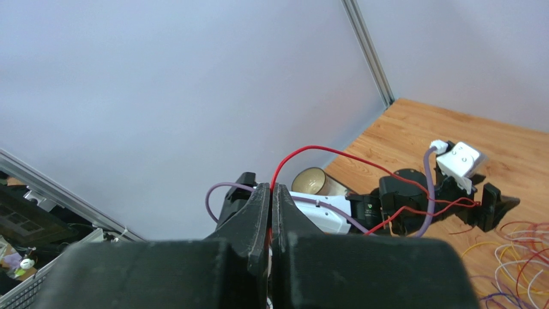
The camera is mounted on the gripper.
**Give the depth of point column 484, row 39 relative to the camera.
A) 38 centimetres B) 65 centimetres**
B

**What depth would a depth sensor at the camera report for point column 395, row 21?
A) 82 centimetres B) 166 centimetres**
A

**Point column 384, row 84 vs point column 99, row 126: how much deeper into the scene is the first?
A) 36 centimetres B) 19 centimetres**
A

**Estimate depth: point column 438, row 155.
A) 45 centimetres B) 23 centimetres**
A

